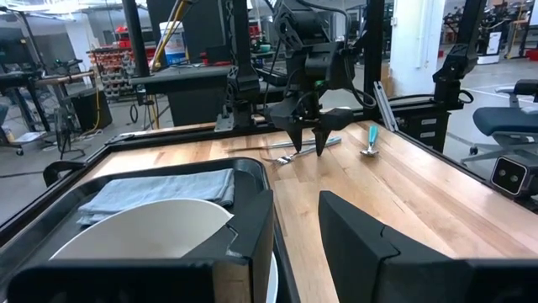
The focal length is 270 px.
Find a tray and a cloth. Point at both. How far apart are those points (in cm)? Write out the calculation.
Tray: at (53, 230), depth ≈ 40.3 cm
Cloth: at (129, 193), depth ≈ 47.5 cm
Offset in the image plane ≈ 9.1 cm
Depth offset = 47.5 − 40.3 = 7.2 cm
Total distance = √(offset in the image plane² + depth offset²) = √(9.1² + 7.2²) = 11.6 cm
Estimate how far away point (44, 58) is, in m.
3.58
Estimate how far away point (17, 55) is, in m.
3.14
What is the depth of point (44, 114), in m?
3.19
